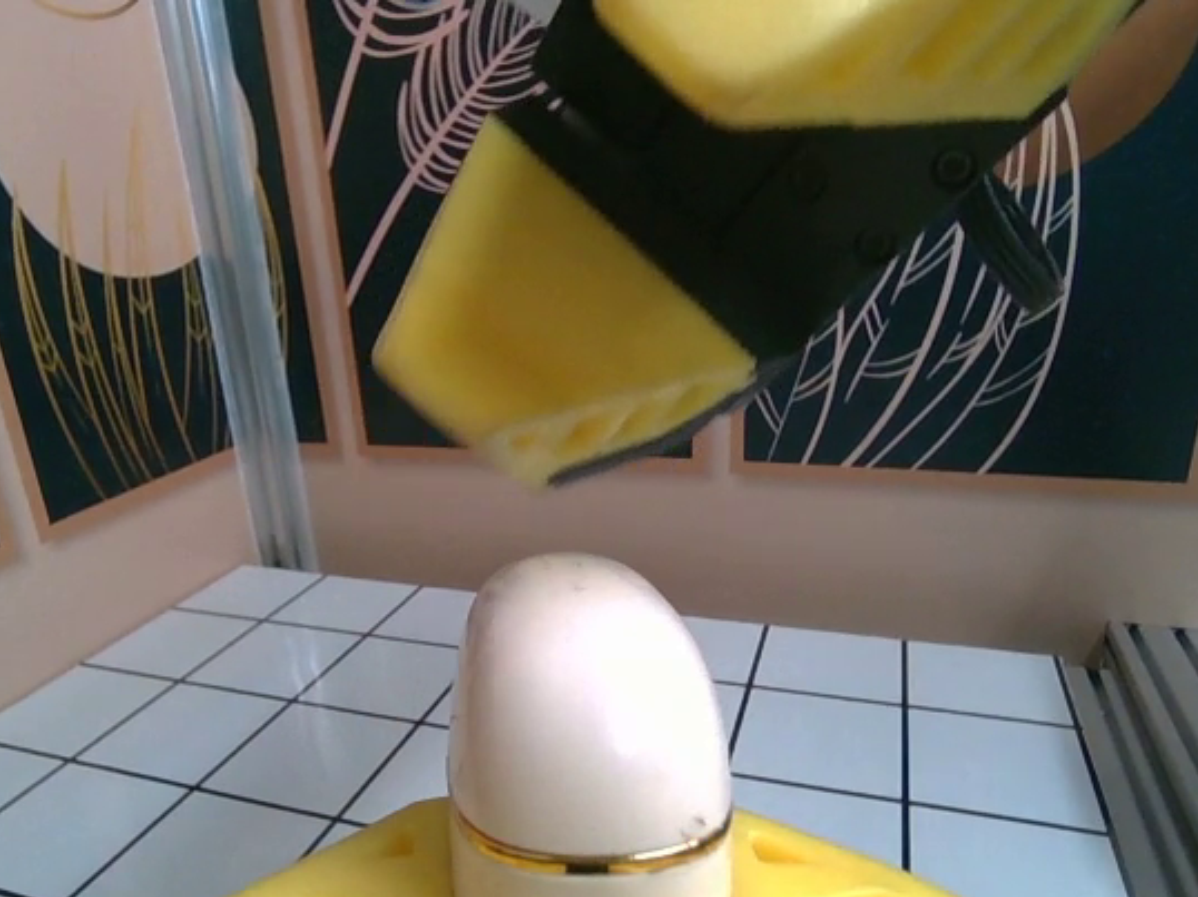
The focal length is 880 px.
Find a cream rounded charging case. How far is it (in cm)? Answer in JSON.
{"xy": [588, 762], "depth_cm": 6.0}
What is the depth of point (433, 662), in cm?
65.6
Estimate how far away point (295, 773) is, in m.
0.537
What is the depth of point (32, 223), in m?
0.616
